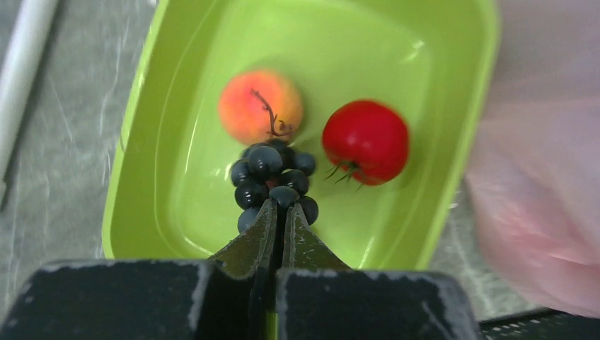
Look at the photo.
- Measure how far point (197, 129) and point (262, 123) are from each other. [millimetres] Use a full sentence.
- The real-world distance between point (197, 129) and point (262, 123) is approximately 103 millimeters.
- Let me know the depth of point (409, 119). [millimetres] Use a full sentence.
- The estimated depth of point (409, 119) from the camera is 323 millimeters.
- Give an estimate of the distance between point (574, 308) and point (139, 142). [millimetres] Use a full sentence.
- Taking depth into account, point (574, 308) and point (139, 142) are 406 millimeters apart.
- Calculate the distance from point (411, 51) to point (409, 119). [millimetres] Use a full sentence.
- Measured in 3D, the distance from point (411, 51) to point (409, 119) is 71 millimeters.
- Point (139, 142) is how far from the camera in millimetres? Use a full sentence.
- Point (139, 142) has a depth from the camera of 275 millimeters.
